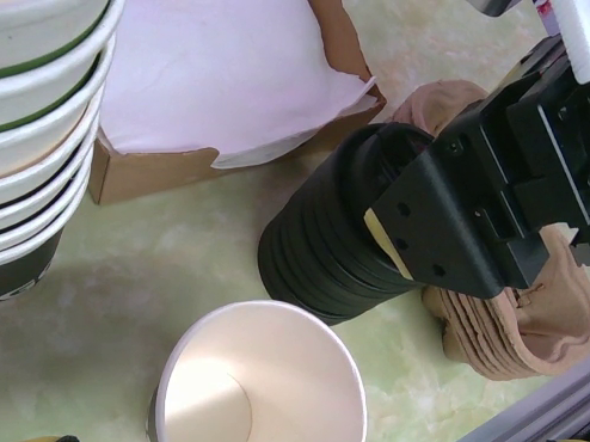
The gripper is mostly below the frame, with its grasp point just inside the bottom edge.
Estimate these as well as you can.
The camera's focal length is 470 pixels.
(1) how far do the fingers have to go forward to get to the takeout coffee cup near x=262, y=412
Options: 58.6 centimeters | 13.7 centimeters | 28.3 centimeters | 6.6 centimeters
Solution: 13.7 centimeters
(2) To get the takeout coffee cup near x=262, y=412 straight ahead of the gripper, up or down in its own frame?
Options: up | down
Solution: down
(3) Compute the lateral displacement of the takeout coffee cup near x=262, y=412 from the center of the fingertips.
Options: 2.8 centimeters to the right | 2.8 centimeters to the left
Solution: 2.8 centimeters to the left
